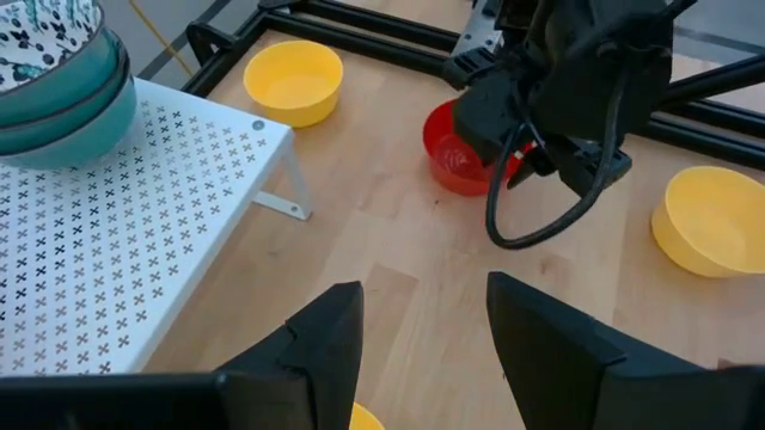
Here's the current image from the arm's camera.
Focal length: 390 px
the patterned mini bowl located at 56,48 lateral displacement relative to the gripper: 25 cm to the left
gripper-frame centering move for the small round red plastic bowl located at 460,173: 7 cm to the right; 4 cm down
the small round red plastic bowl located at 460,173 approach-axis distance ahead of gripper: 33 cm
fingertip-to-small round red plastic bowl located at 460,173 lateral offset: 7 cm to the right
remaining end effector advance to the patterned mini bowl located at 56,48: 21 cm
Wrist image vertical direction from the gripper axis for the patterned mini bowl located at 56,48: up
